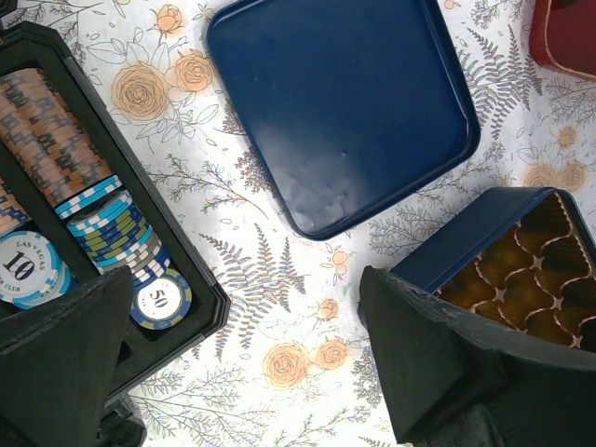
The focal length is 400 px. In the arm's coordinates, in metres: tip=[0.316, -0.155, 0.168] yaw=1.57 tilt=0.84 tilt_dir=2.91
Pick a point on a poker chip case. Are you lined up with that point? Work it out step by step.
Poker chip case: at (178, 251)
Where the gripper would land, going straight down: (197, 240)
Gap right in the picture ≈ -0.018 m
Gap up in the picture ≈ -0.002 m
Picture right, in the arm's axes = (cos(yaw), sin(yaw)) = (cos(1.57), sin(1.57)) = (0.001, 1.000)
Picture up, in the arm's axes = (-sin(yaw), cos(yaw)) = (-1.000, 0.001)
Move = gap right · picture right + gap up · picture up = -0.018 · (0.001, 1.000) + (-0.002) · (-1.000, 0.001) = (0.002, -0.018) m
New position = tip + move = (0.316, -0.155) + (0.002, -0.018) = (0.318, -0.173) m
Length of the move = √(0.002² + (-0.018)²) = 0.018 m
Lined up (within 0.02 m)? 0.018 < 0.02, so yes
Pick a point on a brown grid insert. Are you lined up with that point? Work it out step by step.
Brown grid insert: at (547, 270)
Where the gripper would land, going straight down: (197, 240)
Gap right in the picture ≈ 0.298 m
Gap up in the picture ≈ -0.028 m
Picture right, in the arm's axes = (cos(yaw), sin(yaw)) = (cos(1.57), sin(1.57)) = (0.001, 1.000)
Picture up, in the arm's axes = (-sin(yaw), cos(yaw)) = (-1.000, 0.001)
Move = gap right · picture right + gap up · picture up = 0.298 · (0.001, 1.000) + (-0.028) · (-1.000, 0.001) = (0.028, 0.298) m
New position = tip + move = (0.316, -0.155) + (0.028, 0.298) = (0.344, 0.143) m
Length of the move = √(0.028² + 0.298²) = 0.299 m
Lined up (within 0.02 m)? 0.299 ≥ 0.02, so no
